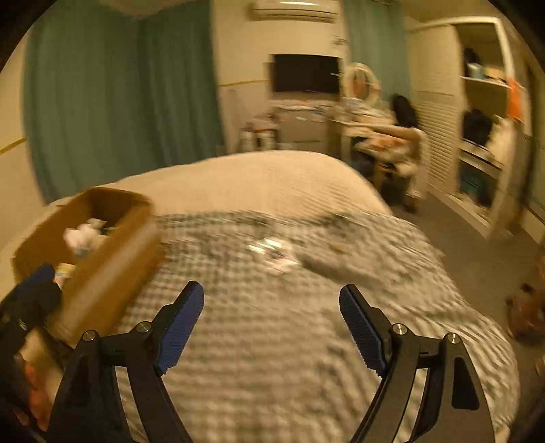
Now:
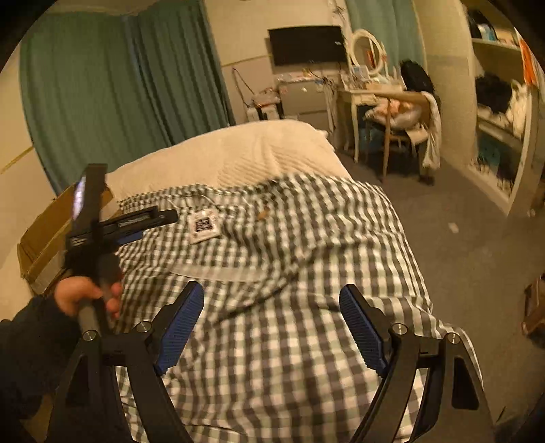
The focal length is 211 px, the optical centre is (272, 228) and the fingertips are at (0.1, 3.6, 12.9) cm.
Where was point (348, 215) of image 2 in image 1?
[408, 248]
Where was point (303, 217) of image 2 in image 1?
[379, 251]
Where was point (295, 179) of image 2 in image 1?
[357, 215]
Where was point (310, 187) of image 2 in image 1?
[374, 224]
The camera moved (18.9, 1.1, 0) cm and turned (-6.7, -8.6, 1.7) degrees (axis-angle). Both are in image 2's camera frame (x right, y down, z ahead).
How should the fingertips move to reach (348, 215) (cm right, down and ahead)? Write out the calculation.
Match in image 1: (408, 248)
Lens distortion: too large to triangulate
Estimated depth ≈ 29.2 cm
Right of the camera ≈ 11.1 cm
Down from the camera ≈ -1.9 cm
From the fingertips = (right, down, depth) - fingertips = (11.1, -1.9, 29.2) - (0.1, 3.6, 12.9) = (11.0, -5.5, 16.3) cm
Between the fingers? no
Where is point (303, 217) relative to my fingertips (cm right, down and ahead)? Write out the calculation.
Match in image 1: (379, 251)
Lens distortion: too large to triangulate
Estimated depth ≈ 30.9 cm
Right of the camera = (x - centre x) · depth / focal length = (303 - 272) · 30.9 / 211 = 4.5 cm
Down from the camera = (y - centre y) · depth / focal length = (217 - 228) · 30.9 / 211 = -1.6 cm
From the fingertips = (right, down, depth) - fingertips = (4.5, -1.6, 30.9) - (0.1, 3.6, 12.9) = (4.4, -5.2, 18.0) cm
Between the fingers? no
